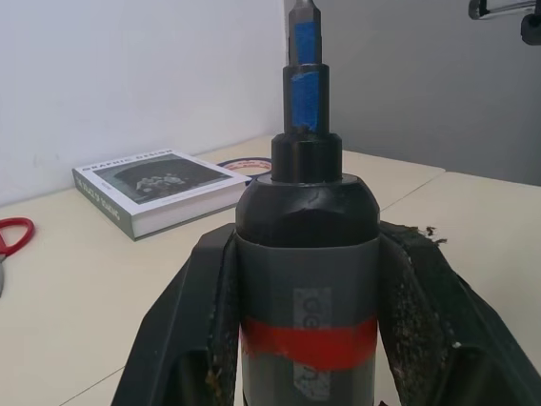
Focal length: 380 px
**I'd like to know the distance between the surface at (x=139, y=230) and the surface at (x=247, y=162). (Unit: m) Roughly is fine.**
0.29 metres.

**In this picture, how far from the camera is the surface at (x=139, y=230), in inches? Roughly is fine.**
18 inches.

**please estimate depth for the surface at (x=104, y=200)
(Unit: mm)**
534 millimetres.

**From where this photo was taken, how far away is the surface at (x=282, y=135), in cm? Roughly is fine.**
9 centimetres.

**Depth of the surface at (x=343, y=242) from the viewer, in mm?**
78 millimetres.

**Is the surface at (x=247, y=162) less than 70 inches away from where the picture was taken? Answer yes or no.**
Yes.

